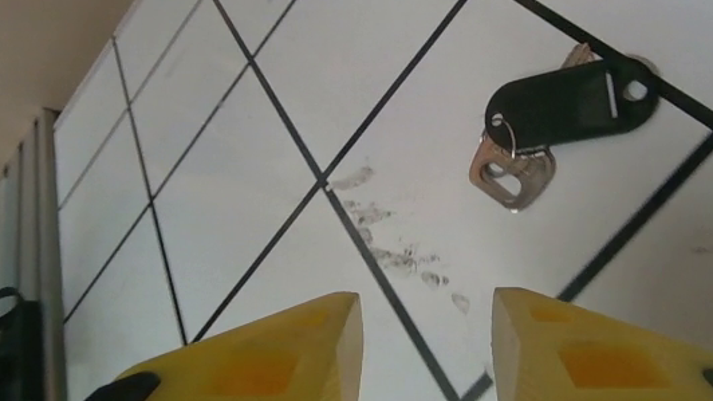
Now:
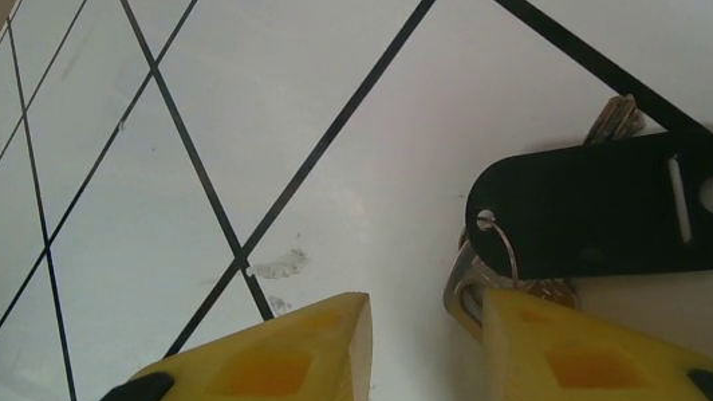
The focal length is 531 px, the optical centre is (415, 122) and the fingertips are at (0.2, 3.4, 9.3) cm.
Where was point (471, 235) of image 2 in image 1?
[489, 130]
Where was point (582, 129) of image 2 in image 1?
[558, 63]
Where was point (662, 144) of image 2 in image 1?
[601, 66]
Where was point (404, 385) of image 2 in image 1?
[441, 236]
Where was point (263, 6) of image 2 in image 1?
[342, 10]
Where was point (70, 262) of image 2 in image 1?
[173, 208]
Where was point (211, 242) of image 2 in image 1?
[296, 174]
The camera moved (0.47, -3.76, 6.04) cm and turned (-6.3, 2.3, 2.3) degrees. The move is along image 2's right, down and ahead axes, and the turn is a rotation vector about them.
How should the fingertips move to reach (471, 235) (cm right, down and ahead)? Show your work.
Match in image 1: (489, 130)
Lens distortion: small
With the camera's turn undone = (489, 130) rotated by (6.3, -2.3, -2.3) degrees = (467, 69)
Parallax in y = 69 - 235 = -166 px
Pixels from centre = 69 - 122 = -53 px
Depth = (focal length × move down - pixels from centre × move ahead) / parallax = (531 × (-3.76) - (-53) × 6.04) / (-166) = (-1996.56 - (-320.12)) / (-166) = -1676.44 / (-166) = 10.1 cm
Right of the camera = (x - centre x) × depth / focal length = (471 - 415) × 10.1 / 531 = 1.1 cm
Down from the camera = (y - centre y) × depth / focal length = (235 - 122) × 10.1 / 531 = 2.1 cm
Offset = (right, down, depth) - fingertips = (1.1, 2.1, 10.1) - (0.2, 3.4, 9.3) = (0.9, -1.3, 0.8) cm
Between the fingers? maybe
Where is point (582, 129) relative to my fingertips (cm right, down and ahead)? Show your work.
Match in image 1: (558, 63)
Lens distortion: small
With the camera's turn undone = (558, 63) rotated by (6.3, -2.3, -2.3) degrees = (534, -2)
Parallax in y = -2 - 129 = -131 px
Pixels from centre = -2 - 122 = -124 px
Depth = (focal length × move down - pixels from centre × move ahead) / parallax = (531 × (-3.76) - (-124) × 6.04) / (-131) = (-1996.56 - (-748.96)) / (-131) = -1247.6 / (-131) = 9.5 cm
Right of the camera = (x - centre x) × depth / focal length = (582 - 415) × 9.5 / 531 = 3.0 cm
Down from the camera = (y - centre y) × depth / focal length = (129 - 122) × 9.5 / 531 = 0.1 cm
Offset = (right, down, depth) - fingertips = (3.0, 0.1, 9.5) - (0.2, 3.4, 9.3) = (2.8, -3.3, 0.2) cm
Between the fingers? no
